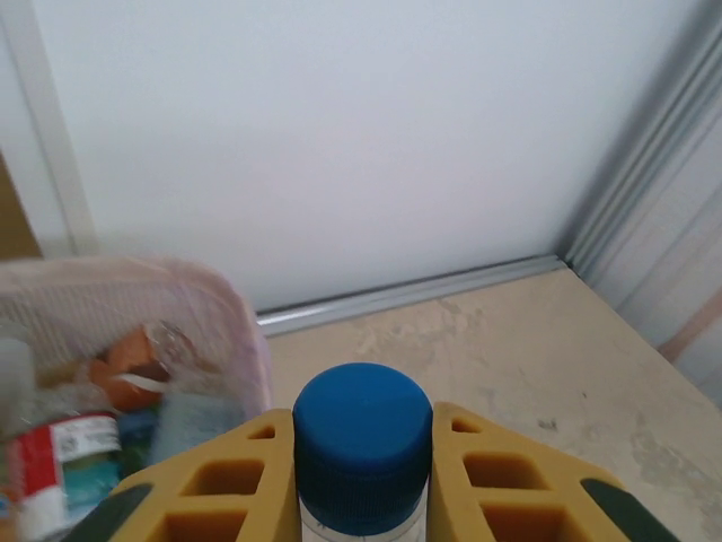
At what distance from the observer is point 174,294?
13.57 inches

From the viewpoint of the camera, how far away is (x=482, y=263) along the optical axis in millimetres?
962

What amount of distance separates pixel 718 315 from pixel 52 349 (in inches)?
38.08

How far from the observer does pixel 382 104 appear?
1.962ft

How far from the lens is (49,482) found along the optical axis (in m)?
0.257

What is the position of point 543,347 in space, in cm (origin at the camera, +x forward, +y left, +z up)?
(75.2, -32.1, -13.6)

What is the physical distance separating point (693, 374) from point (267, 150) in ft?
2.801

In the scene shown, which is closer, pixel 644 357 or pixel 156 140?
pixel 156 140

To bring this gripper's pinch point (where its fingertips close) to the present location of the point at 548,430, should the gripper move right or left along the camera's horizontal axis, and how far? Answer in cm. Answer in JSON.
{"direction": "right", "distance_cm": 27.7}

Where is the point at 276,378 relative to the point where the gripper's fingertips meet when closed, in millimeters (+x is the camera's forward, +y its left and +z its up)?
(525, 113, -121)

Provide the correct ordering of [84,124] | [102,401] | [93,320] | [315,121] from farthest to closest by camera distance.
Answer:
[315,121] > [84,124] > [93,320] > [102,401]

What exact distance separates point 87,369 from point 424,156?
0.538 meters

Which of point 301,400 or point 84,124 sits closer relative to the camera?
point 301,400

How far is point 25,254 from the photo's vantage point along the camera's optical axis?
52.9 centimetres

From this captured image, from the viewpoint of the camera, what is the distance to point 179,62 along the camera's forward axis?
465 millimetres

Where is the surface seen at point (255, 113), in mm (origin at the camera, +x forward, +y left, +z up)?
(535, 123, 188)

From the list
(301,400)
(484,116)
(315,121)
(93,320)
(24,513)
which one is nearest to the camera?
(301,400)

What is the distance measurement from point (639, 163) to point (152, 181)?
33.31 inches

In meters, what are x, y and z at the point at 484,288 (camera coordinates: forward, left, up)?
(0.841, -0.245, -0.039)

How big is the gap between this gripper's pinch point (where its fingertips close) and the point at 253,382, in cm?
19.5

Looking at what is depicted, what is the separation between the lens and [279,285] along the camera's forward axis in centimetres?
75.0

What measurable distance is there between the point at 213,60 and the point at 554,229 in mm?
810

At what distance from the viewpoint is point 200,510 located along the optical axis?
0.057m

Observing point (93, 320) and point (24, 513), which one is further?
point (93, 320)

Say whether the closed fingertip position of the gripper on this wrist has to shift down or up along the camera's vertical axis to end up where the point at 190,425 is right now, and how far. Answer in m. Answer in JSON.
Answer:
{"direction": "down", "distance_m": 0.071}

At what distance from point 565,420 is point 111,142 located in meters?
0.710

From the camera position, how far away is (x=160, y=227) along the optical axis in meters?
0.589
